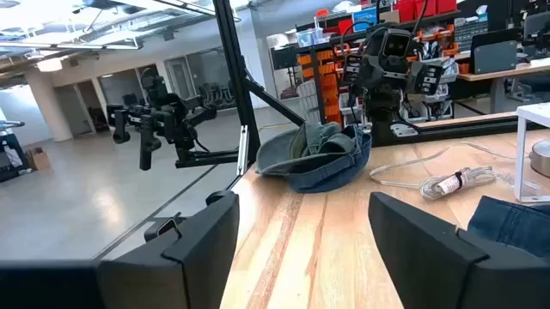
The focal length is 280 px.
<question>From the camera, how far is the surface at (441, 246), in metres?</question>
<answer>It's roughly 0.066 metres from the lens.</answer>
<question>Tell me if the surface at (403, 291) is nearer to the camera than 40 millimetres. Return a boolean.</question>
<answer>false</answer>
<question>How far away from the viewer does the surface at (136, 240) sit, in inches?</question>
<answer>Around 78.6 inches.</answer>
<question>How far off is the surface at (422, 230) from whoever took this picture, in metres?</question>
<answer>Somewhere near 0.073 metres.</answer>
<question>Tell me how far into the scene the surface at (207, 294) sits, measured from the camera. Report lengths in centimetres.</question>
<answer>Close to 7.3 centimetres.</answer>
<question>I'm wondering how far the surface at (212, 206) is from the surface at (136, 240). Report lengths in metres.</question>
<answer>Looks like 2.227 metres.</answer>
